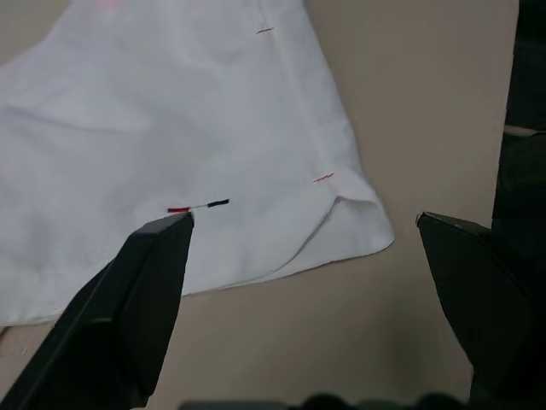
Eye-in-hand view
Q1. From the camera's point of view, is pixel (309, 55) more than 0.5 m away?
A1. No

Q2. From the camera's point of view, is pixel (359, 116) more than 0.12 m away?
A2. Yes

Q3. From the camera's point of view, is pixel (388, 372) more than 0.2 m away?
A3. No

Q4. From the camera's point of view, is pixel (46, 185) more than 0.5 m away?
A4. No

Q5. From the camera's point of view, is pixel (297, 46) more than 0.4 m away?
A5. No

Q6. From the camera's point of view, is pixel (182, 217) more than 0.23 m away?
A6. No

